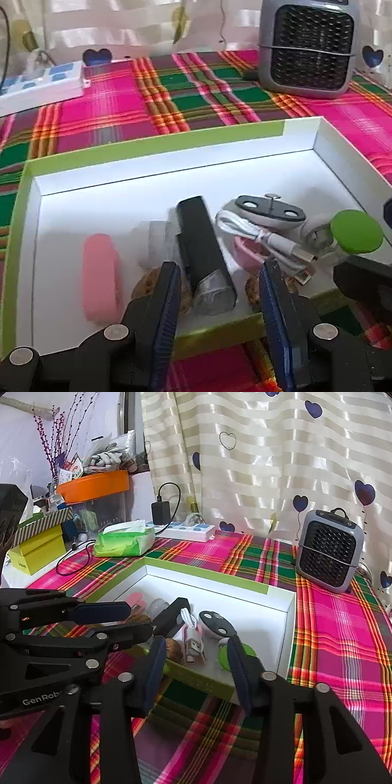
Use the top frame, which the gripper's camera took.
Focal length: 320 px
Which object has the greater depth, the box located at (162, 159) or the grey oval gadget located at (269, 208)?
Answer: The box
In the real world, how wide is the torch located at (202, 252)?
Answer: 0.9 inches
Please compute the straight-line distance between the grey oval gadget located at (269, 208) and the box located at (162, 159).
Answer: 3.6 inches
